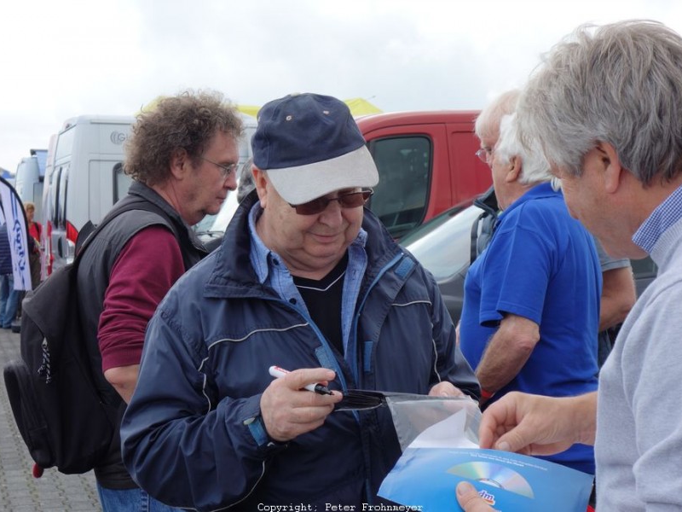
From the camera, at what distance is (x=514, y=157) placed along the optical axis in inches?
124

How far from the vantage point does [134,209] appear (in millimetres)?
2964

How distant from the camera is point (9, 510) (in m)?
6.01

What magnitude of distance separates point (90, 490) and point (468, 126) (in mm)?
4238

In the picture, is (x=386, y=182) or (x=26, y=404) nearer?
(x=26, y=404)

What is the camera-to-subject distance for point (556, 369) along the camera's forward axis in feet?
9.71

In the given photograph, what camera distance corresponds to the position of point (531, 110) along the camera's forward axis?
1.69m

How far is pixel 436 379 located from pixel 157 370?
2.41 ft

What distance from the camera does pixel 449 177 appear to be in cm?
763

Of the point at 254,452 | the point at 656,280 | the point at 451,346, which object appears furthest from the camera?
the point at 451,346

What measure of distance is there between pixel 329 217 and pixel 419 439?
64 centimetres

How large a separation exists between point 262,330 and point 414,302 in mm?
420

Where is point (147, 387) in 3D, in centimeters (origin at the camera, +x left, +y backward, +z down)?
(44, -208, 30)

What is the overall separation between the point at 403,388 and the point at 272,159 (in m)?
0.64

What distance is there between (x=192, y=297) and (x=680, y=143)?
3.80 feet

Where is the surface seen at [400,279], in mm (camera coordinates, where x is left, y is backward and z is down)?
(-150, -2313, 59)

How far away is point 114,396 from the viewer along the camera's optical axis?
2888 mm

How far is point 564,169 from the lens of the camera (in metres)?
1.61

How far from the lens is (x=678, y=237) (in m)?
1.39

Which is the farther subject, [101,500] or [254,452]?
[101,500]

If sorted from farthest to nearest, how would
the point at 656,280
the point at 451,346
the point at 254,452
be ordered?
1. the point at 451,346
2. the point at 254,452
3. the point at 656,280

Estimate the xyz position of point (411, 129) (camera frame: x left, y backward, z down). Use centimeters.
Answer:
(-59, -764, -106)
